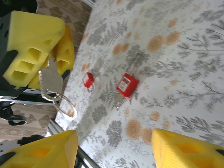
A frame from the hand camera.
Operator: How far is pixel (x=23, y=152) from me, looking through this camera?
Robot: 64 millimeters.
Operator: From where this photo was taken, how far away is the key seen at (x=50, y=78)?
Robot: 100 millimeters.
Operator: What depth would a depth sensor at the camera report for pixel (x=139, y=60)?
Robot: 334 millimeters.
Operator: Could you estimate how far pixel (x=75, y=21) is from the camera?
Robot: 794 millimeters.
Operator: Give me the direct distance from the key seen at (x=50, y=78) to pixel (x=116, y=44).
Robot: 366 millimeters.
Operator: Which is closest to the camera between pixel (x=39, y=20) and pixel (x=93, y=32)?
Robot: Pixel (x=39, y=20).
Operator: Does pixel (x=161, y=150) sit beyond the 200 millimeters mark from the camera? (yes/no)
Robot: No.
